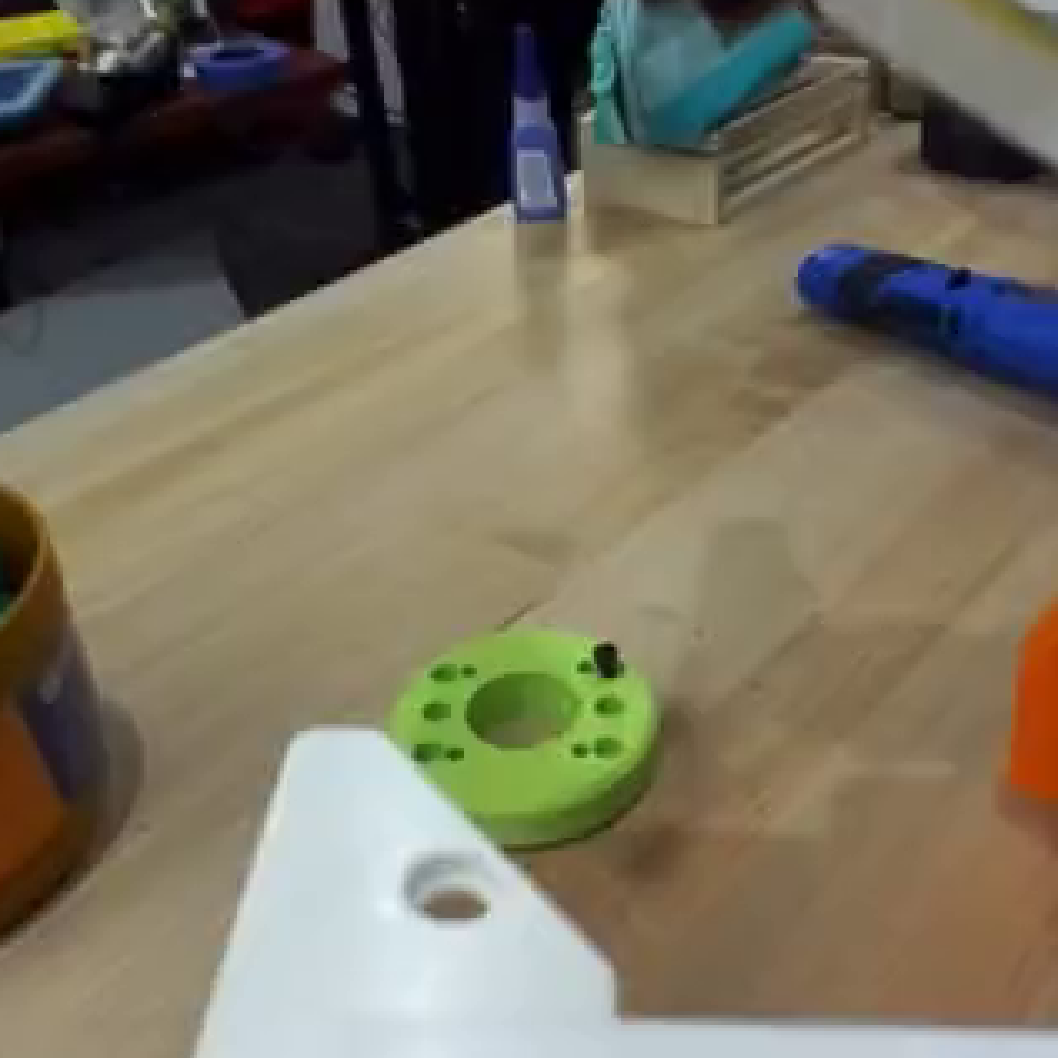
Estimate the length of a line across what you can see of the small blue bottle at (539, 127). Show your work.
Real size ≈ 9.8 cm
Edges: (539, 58), (539, 221)
Size in pixels = 221 - 58 = 163 px
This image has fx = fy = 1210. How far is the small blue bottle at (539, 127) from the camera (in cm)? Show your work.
Distance = focal length · real size / size in pixels = 1210 · 9.8 / 163 = 72.7 cm
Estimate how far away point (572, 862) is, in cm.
37.7
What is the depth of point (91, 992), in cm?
35.0
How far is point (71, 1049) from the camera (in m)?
0.335
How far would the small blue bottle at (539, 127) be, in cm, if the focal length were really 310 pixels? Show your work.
Distance = focal length · real size / size in pixels = 310 · 9.8 / 163 = 18.6 cm
